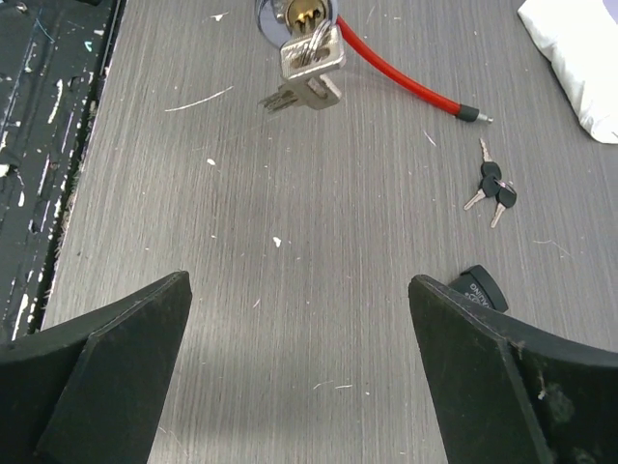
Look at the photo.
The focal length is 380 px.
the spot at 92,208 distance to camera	34.7 centimetres
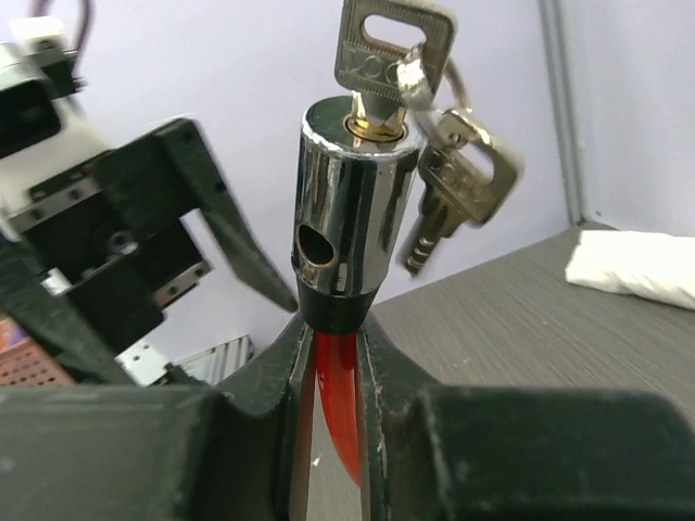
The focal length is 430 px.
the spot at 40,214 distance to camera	21.0 centimetres
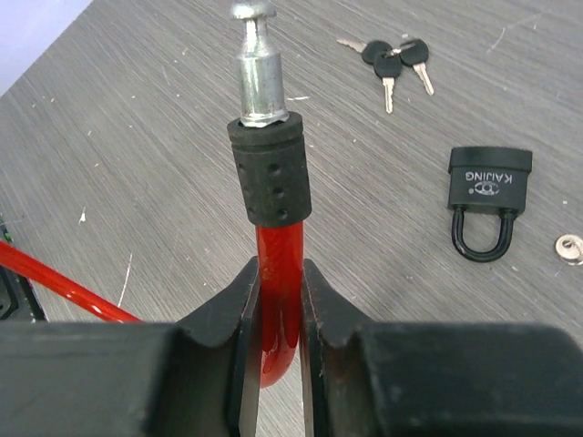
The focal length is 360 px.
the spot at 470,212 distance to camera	28.7 centimetres
